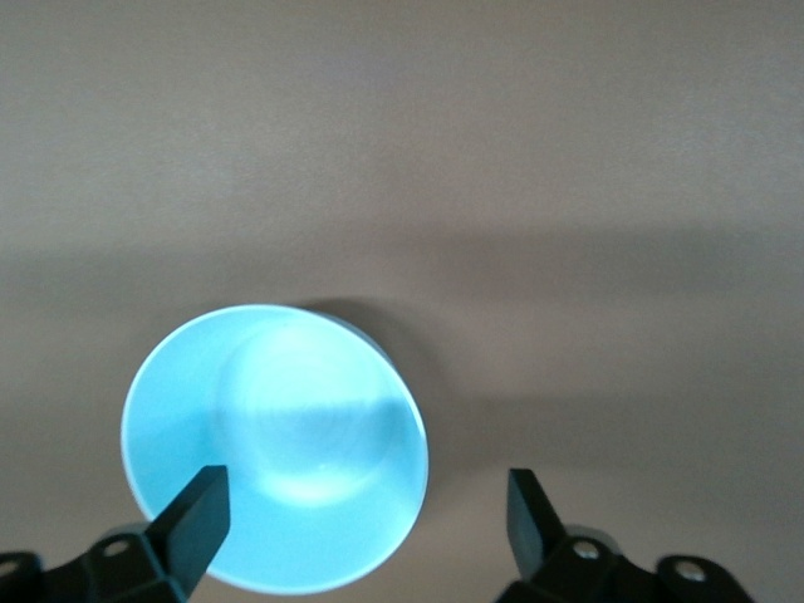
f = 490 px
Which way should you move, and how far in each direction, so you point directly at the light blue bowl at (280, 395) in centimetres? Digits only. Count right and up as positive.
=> -4.4, +1.2
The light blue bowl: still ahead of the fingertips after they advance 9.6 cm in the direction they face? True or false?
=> False.
